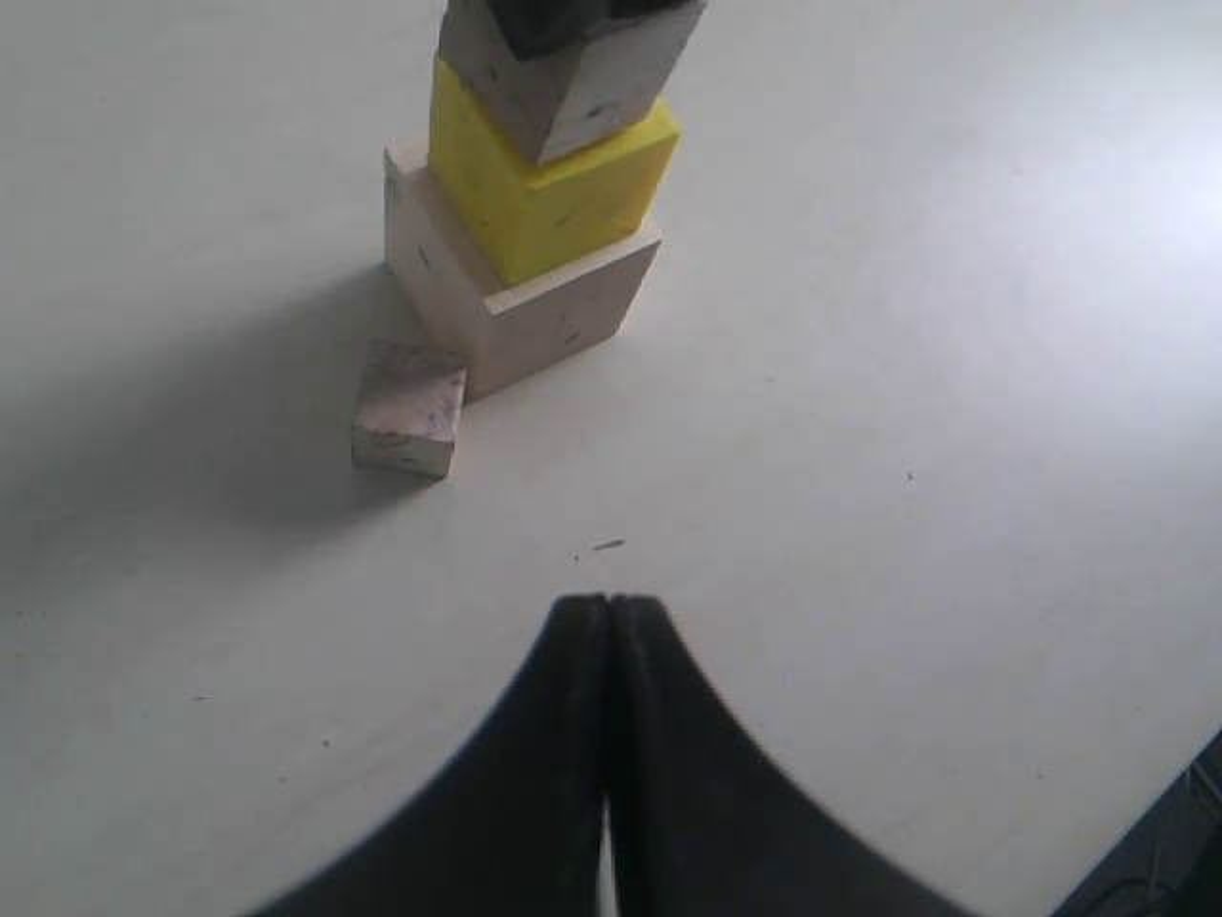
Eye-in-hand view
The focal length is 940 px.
> For this image, determine the depth of the yellow cube seen at [537, 218].
A. 11.6 cm
B. 19.0 cm
C. 31.0 cm
D. 7.1 cm
C
> For this image, determine the depth of the small cube seen at [409, 402].
A. 137.9 cm
B. 70.4 cm
C. 270.2 cm
D. 36.0 cm
D
> check: width of the small cube seen at [409, 402] < 2.4 cm?
A. No
B. Yes
A
> What's your best estimate of how long the small cube seen at [409, 402] is?
A. 2.7 cm
B. 10.4 cm
C. 5.3 cm
D. 1.4 cm
C
